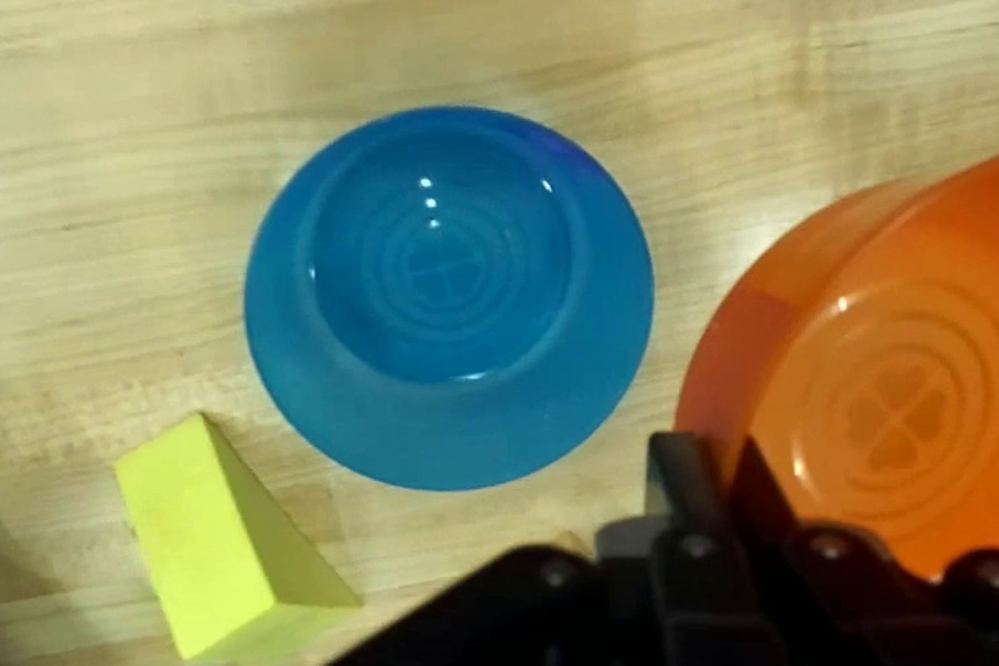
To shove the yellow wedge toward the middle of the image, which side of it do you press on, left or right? left
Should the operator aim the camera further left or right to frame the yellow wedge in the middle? left
